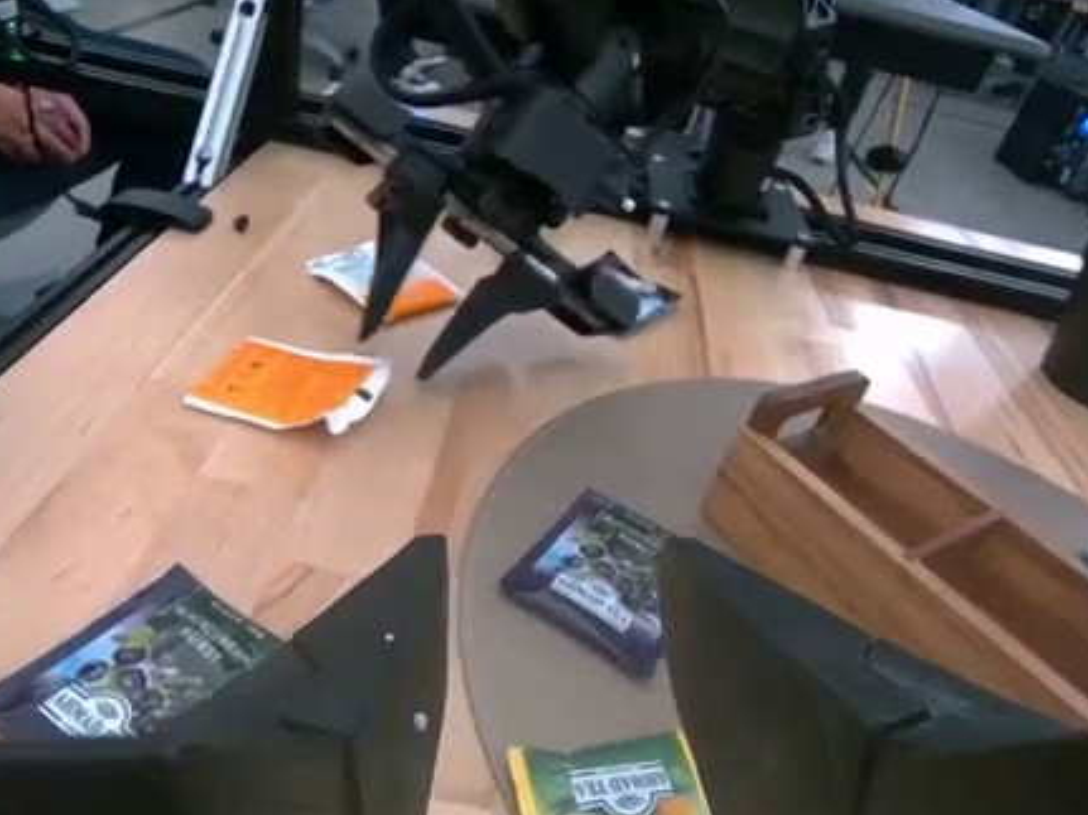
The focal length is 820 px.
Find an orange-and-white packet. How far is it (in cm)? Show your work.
Pixel: (278, 387)
Edges: (207, 373), (374, 402)
Span in pixels = √((374 - 207)² + (402 - 373)²) = 169 px
Real span ≈ 8.1 cm
Distance from the camera = focal length × real span / span in pixels = 820 × 8.1 / 169 = 39.3 cm
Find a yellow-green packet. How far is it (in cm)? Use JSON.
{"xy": [609, 796], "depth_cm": 24.5}
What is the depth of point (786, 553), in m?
0.33
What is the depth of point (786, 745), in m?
0.07
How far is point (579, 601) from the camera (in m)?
0.31
